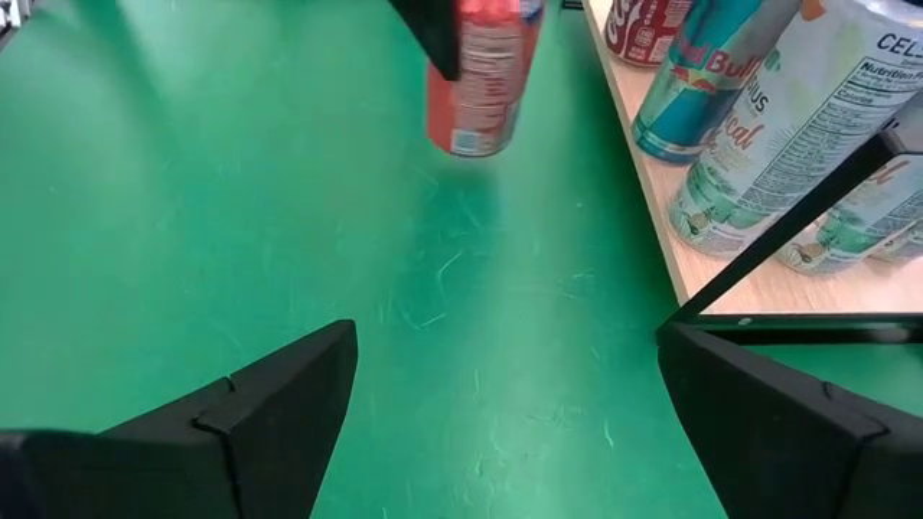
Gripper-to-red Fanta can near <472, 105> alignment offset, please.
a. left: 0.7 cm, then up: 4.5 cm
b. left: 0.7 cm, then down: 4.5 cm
a
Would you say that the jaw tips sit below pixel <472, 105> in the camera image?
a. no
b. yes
b
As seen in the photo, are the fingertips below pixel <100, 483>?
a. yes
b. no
b
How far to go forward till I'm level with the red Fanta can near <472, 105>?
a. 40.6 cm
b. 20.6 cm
b
